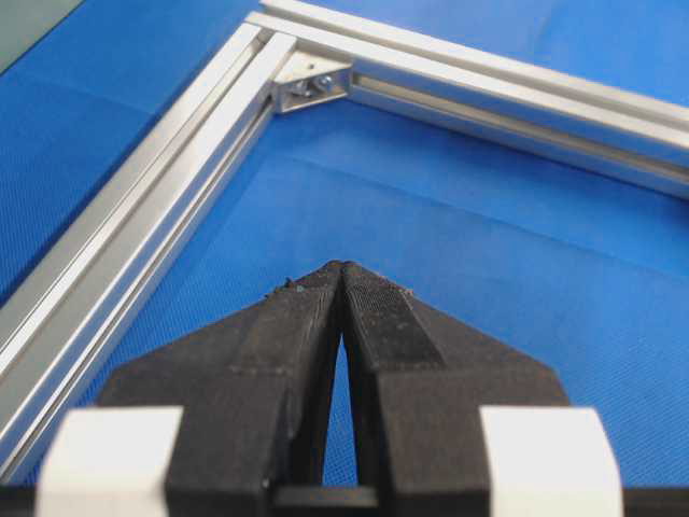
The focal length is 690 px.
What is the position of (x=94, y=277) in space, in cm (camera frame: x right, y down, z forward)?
(-8.0, 0.8, 23.0)

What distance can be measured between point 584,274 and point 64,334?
0.631 ft

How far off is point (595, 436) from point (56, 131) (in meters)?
0.287

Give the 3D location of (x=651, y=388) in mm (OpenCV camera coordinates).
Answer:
(113, 48, 241)

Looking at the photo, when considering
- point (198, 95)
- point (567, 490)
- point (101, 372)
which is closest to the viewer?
point (567, 490)

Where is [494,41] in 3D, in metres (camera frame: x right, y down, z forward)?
(0.086, -0.113, 0.363)

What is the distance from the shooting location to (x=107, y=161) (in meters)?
0.292

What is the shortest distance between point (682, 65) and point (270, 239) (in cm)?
24.7

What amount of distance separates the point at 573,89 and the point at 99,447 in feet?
0.874

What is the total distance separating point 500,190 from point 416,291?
0.220 ft

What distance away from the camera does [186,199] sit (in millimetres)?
258

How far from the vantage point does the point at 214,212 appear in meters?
0.277

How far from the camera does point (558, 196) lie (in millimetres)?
294

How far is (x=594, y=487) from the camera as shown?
0.061 meters

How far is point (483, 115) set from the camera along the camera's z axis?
0.987ft

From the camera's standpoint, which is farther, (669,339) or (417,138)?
(417,138)

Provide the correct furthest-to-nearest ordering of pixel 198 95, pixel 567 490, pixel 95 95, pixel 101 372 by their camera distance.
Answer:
pixel 95 95, pixel 198 95, pixel 101 372, pixel 567 490

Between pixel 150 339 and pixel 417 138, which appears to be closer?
pixel 150 339

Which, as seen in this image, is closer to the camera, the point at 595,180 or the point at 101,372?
the point at 101,372

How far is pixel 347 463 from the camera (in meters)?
0.217

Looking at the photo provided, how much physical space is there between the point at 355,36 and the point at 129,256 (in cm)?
14.9

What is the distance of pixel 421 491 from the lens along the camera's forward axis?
61mm

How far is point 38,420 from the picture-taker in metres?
0.210
